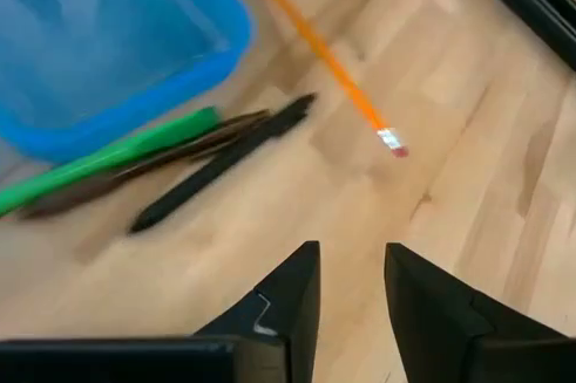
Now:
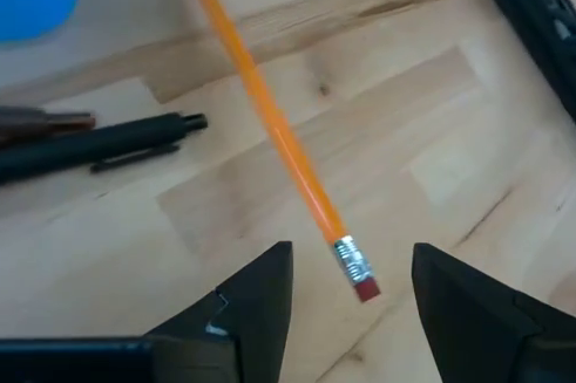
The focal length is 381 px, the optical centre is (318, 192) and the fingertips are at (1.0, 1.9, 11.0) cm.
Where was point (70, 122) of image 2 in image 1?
[260, 117]
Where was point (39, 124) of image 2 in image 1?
[250, 121]
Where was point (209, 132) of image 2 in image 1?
[316, 101]
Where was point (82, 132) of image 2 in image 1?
[267, 119]
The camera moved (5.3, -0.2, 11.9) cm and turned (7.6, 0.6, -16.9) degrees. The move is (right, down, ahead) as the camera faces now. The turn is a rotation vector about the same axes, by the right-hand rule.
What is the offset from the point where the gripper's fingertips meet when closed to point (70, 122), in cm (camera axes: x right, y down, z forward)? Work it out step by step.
Match in image 1: (260, 117)
Lens distortion: small
With the camera's turn undone = (260, 117) rotated by (-7.6, -0.6, 16.9) degrees = (274, 154)
Parallax in x = 274 - 70 = 204 px
Pixels from centre = 274 - 318 = -44 px
Depth = (focal length * move right - pixels from centre * move ahead) / parallax = (381 * 5.3 - (-44) * 11.9) / 204 = (2019.3 - (-523.6)) / 204 = 2542.9 / 204 = 12.5 cm
Right of the camera = (x - centre x) * depth / focal length = (70 - 318) * 12.5 / 381 = -8.1 cm
Down from the camera = (y - centre y) * depth / focal length = (122 - 192) * 12.5 / 381 = -2.3 cm
Offset = (right, down, depth) - fingertips = (-8.1, -2.3, 12.5) - (1.0, 1.9, 11.0) = (-9.1, -4.2, 1.5) cm
Between the fingers? no
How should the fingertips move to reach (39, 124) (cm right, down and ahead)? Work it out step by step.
Match in image 1: (250, 121)
Lens distortion: small
With the camera's turn undone = (250, 121) rotated by (-7.6, -0.6, 16.9) degrees = (263, 155)
Parallax in x = 263 - 39 = 224 px
Pixels from centre = 263 - 318 = -55 px
Depth = (focal length * move right - pixels from centre * move ahead) / parallax = (381 * 5.3 - (-55) * 11.9) / 224 = (2019.3 - (-654.5)) / 224 = 2673.8 / 224 = 11.9 cm
Right of the camera = (x - centre x) * depth / focal length = (39 - 318) * 11.9 / 381 = -8.7 cm
Down from the camera = (y - centre y) * depth / focal length = (124 - 192) * 11.9 / 381 = -2.1 cm
Offset = (right, down, depth) - fingertips = (-8.7, -2.1, 11.9) - (1.0, 1.9, 11.0) = (-9.7, -4.0, 0.9) cm
Between the fingers? no
